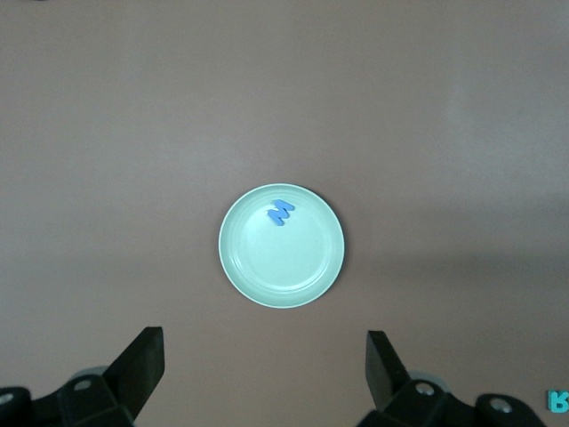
Which sits in front relative to the camera, the point at (97, 377) or the point at (322, 99)? -> The point at (97, 377).
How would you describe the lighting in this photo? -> The lighting is soft and rather dim, with a faint sheen on parts of the surface.
Determine whether the point at (459, 346) is located at a distance greater than 51 in from the camera. True or false? -> False.
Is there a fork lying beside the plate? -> No, there isn't.
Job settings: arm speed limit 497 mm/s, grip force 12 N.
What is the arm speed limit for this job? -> The arm speed limit is 497 mm/s.
Tell me how far into the scene the point at (60, 327) sits, measured from the camera. (Unit: inches) -> 24.8 in.
Depth reading at the mint plate @ (282, 245)? (Unit: inches) -> 22.2 in.
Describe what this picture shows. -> A pale green plate with a small blue letter on it sits on a plain greyish-brown surface, with two black gripper fingers at the bottom and part of a teal letter at the lower right edge.
